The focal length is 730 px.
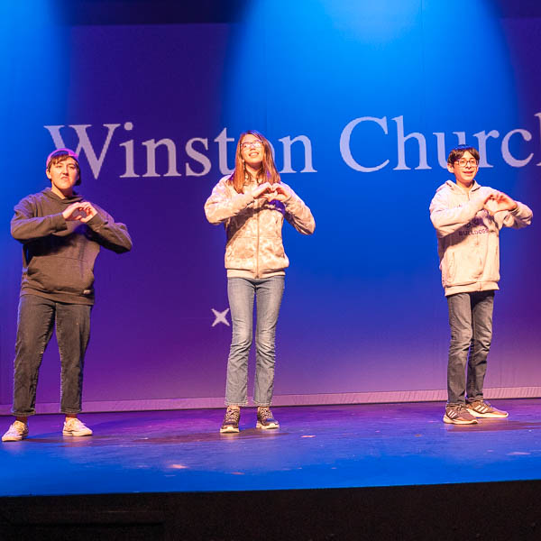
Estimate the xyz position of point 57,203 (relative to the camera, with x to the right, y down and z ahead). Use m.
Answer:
(-1.06, -0.34, 3.62)

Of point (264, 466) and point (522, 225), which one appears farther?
point (522, 225)

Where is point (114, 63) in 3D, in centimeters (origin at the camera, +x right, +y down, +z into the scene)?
(-105, -139, 486)

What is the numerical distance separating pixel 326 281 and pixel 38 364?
6.71 feet

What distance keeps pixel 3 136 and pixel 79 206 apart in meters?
1.71

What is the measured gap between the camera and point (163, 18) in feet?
16.0

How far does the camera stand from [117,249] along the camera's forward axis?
3.66 m

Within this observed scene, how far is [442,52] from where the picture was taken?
4.90 meters

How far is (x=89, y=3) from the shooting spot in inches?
191

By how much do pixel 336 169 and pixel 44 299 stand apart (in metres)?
2.21

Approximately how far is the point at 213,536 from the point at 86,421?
2372 mm

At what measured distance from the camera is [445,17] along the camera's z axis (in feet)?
16.1

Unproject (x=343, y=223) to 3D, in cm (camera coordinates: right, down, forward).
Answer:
(49, -32, 485)

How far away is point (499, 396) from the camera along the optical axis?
4.79 metres

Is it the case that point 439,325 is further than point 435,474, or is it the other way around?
point 439,325

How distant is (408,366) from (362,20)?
2.34 m

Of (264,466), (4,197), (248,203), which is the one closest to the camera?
(264,466)

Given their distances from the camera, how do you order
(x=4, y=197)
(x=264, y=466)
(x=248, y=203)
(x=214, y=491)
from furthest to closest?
1. (x=4, y=197)
2. (x=248, y=203)
3. (x=264, y=466)
4. (x=214, y=491)

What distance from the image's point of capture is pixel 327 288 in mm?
4832

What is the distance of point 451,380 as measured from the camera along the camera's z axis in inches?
143

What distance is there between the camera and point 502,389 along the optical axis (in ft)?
15.8

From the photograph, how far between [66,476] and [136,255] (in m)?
2.56

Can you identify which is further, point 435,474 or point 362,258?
point 362,258
